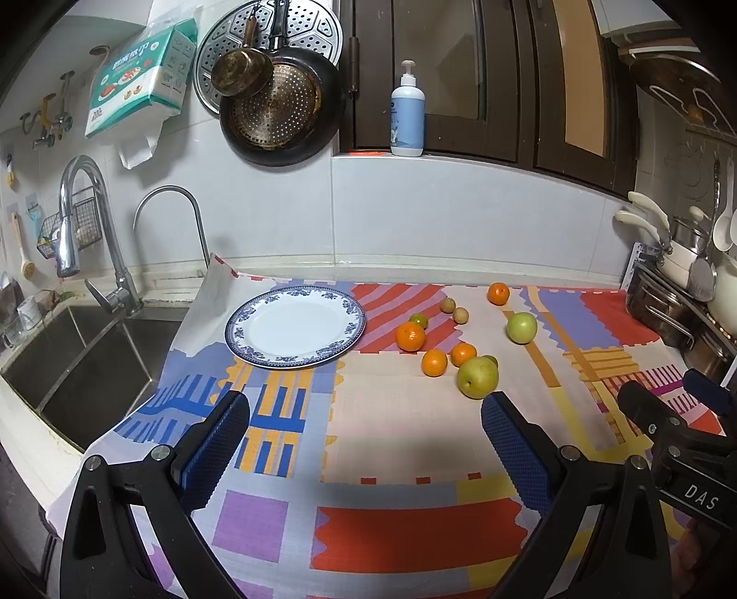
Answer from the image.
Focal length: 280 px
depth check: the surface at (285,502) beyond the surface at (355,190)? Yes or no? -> no
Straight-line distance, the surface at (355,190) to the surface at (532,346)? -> Looks like 39.4 cm.
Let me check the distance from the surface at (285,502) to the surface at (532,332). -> 39.0 cm
